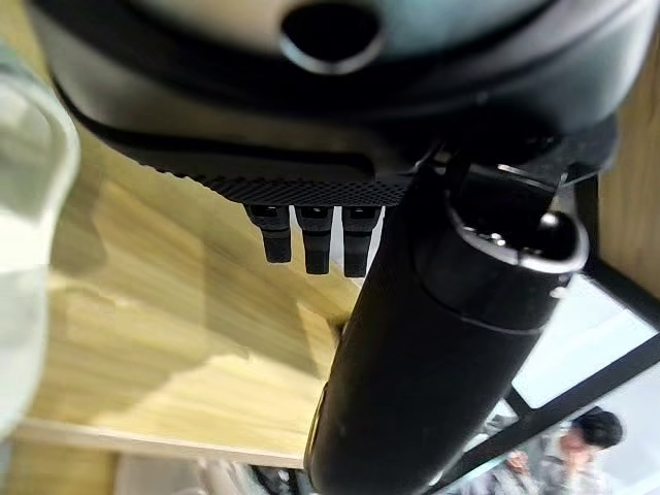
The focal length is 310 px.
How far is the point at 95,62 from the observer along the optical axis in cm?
4.9

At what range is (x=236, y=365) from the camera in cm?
34.4

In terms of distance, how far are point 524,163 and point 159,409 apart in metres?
0.29

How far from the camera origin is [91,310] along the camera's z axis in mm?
228

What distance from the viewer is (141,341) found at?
0.838 feet

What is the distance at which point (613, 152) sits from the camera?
11.4 centimetres

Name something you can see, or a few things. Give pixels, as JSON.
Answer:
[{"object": "person", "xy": [589, 432]}]

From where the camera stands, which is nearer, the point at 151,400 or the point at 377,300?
the point at 377,300

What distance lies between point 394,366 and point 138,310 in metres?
0.27

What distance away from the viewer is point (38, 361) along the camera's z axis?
0.15m

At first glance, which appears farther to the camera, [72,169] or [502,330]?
[72,169]

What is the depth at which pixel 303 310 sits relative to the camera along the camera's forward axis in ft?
1.80

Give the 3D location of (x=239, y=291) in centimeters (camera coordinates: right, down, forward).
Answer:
(-13.7, 4.3, 41.2)

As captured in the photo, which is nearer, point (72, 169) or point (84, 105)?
point (84, 105)

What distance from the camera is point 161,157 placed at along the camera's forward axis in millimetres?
65

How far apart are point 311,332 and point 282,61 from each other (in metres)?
0.52

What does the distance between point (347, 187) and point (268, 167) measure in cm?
1.7

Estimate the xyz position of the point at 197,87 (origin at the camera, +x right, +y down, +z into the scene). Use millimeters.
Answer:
(-24, -28, 52)
